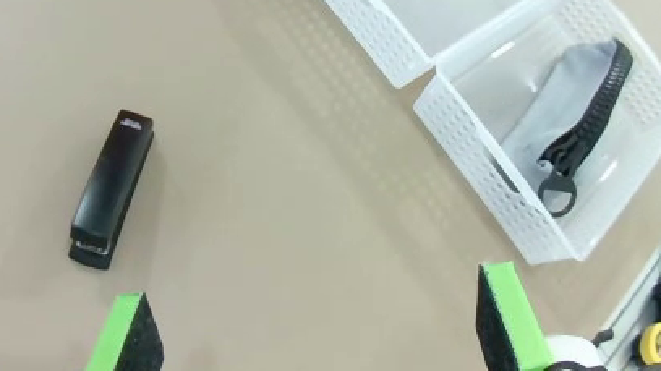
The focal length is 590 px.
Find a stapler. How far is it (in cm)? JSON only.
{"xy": [109, 190], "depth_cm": 40.1}
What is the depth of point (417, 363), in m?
0.453
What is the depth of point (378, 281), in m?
0.476
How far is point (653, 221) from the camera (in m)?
0.577
